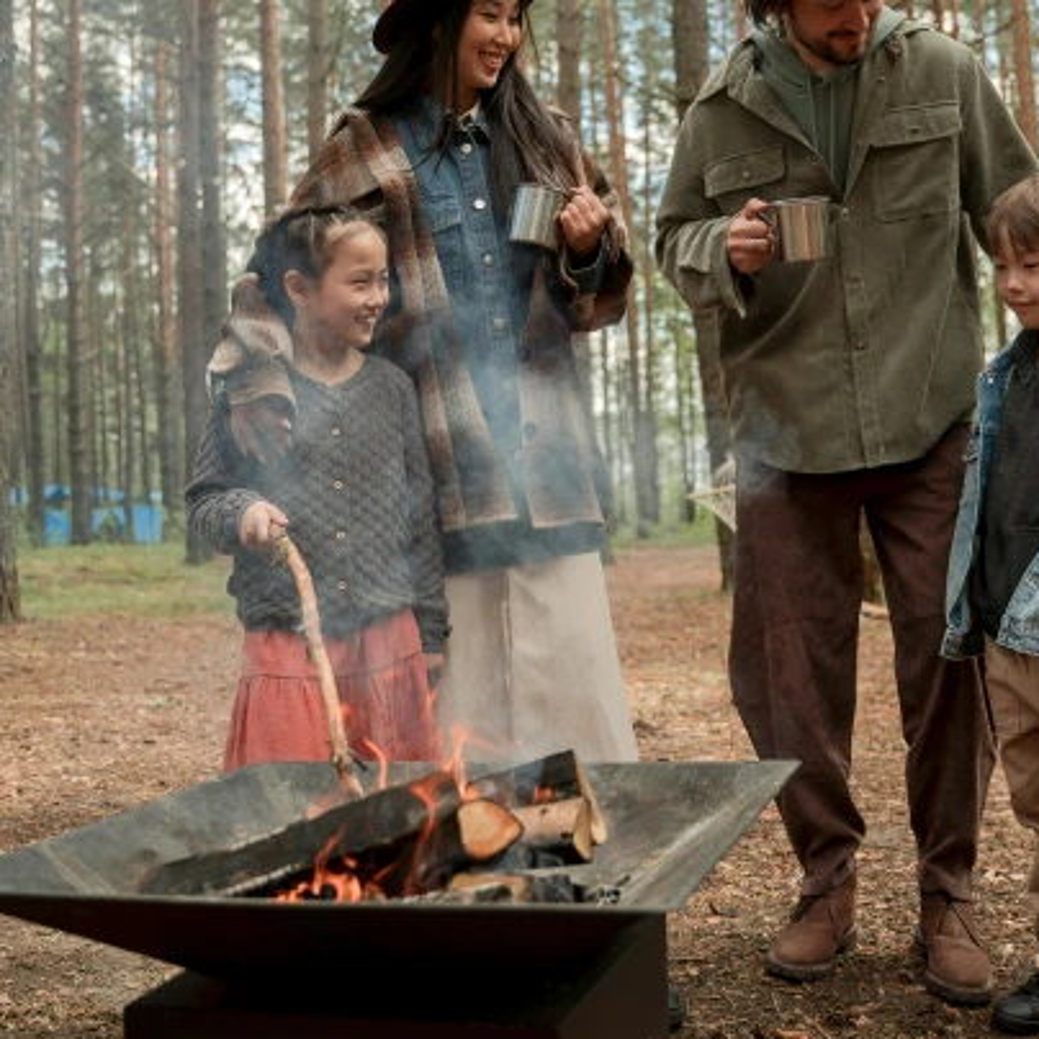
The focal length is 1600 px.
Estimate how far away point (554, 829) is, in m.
2.307
